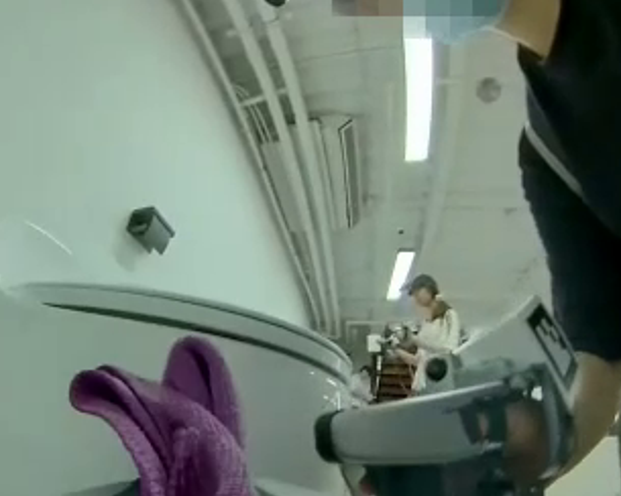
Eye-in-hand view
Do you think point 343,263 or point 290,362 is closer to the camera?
point 290,362
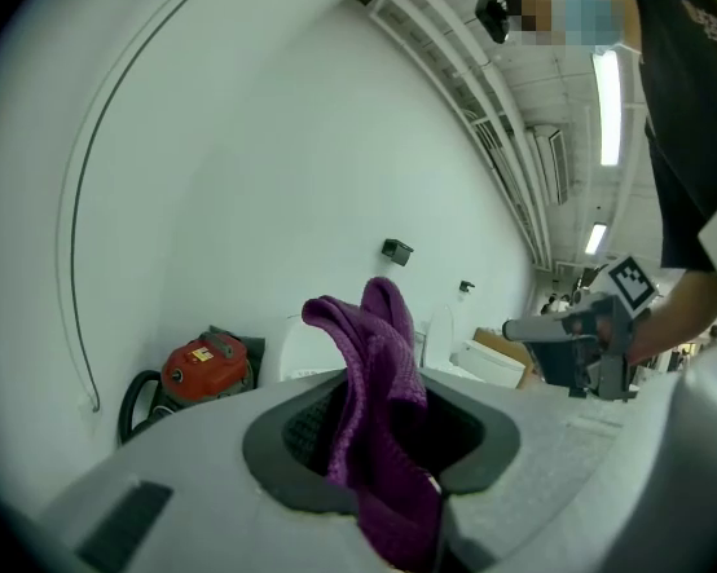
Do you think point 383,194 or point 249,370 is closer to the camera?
point 249,370
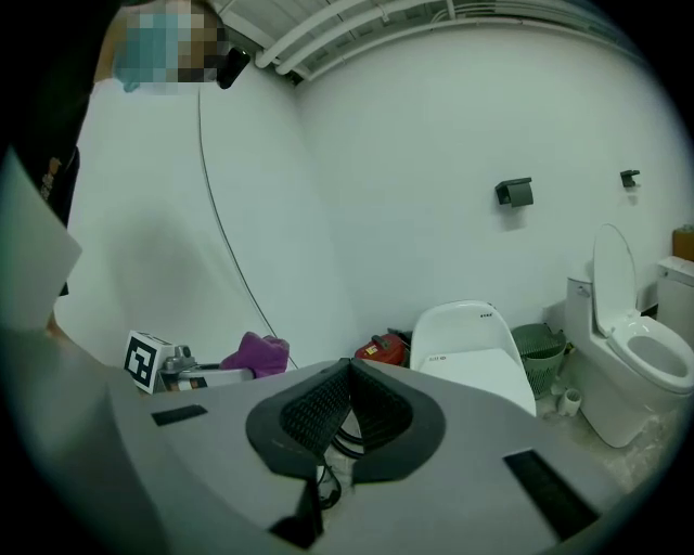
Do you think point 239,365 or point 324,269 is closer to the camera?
point 239,365
